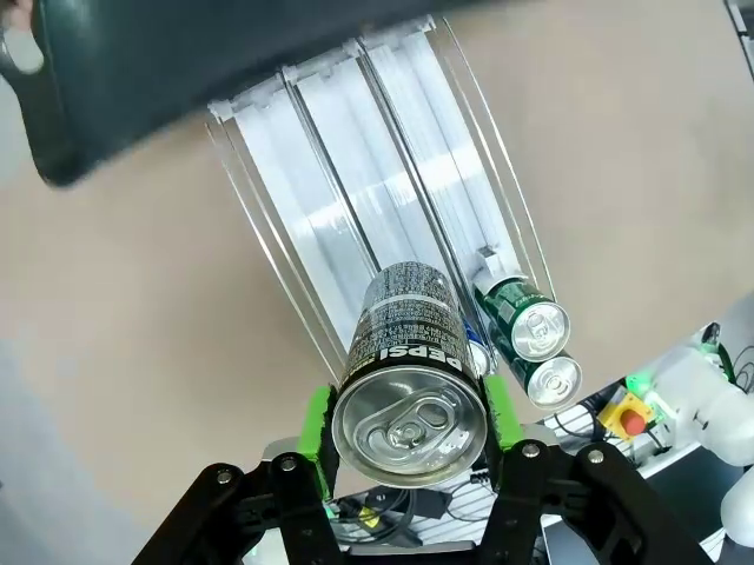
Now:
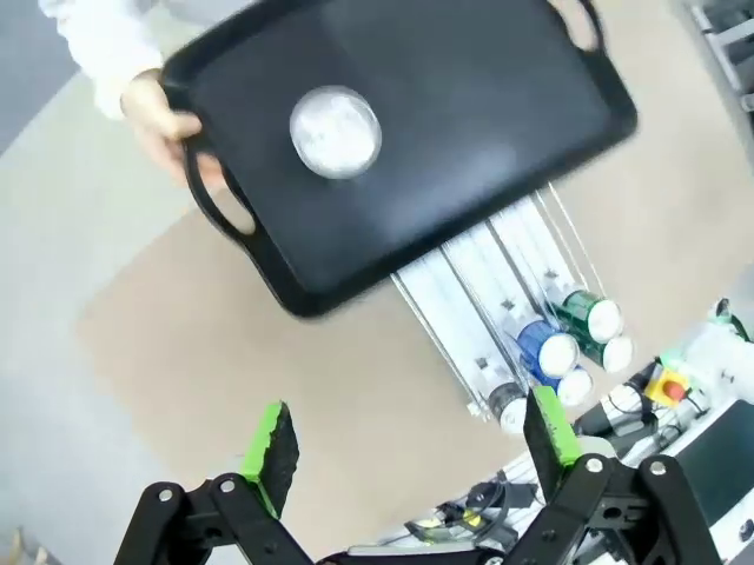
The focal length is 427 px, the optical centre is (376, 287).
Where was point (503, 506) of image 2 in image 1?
[407, 512]
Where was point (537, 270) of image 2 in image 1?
[471, 241]
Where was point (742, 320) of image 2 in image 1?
[730, 354]
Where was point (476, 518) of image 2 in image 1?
[374, 519]
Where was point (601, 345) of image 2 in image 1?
[530, 364]
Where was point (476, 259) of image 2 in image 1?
[386, 213]
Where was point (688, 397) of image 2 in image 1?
[649, 431]
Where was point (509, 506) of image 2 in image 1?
[414, 513]
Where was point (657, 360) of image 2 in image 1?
[621, 382]
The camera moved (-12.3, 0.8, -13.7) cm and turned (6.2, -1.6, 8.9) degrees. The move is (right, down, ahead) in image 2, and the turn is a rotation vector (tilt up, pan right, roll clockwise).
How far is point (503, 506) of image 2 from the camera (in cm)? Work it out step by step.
In image 1: (407, 512)
Lens distortion: too large to triangulate
Depth by eye: about 78.4 cm
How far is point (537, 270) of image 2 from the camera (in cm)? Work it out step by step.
In image 1: (471, 241)
Lens distortion: too large to triangulate
Depth by eye: about 57.9 cm
